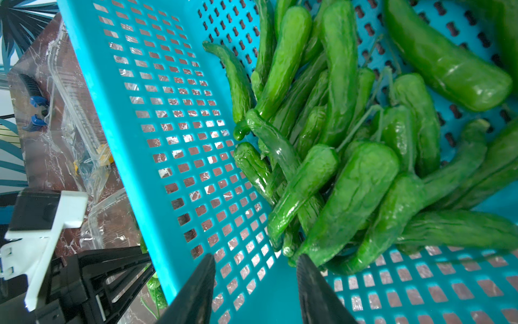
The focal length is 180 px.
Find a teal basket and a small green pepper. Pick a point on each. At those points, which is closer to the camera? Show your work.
Teal basket: pixel (157, 83), depth ~ 14.7 cm
Small green pepper: pixel (403, 199), depth ~ 9.2 cm
Depths: 9.2 < 14.7
Closer to the camera: small green pepper
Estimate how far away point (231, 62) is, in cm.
16.9
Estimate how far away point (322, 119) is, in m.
0.13
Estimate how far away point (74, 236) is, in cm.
40.9
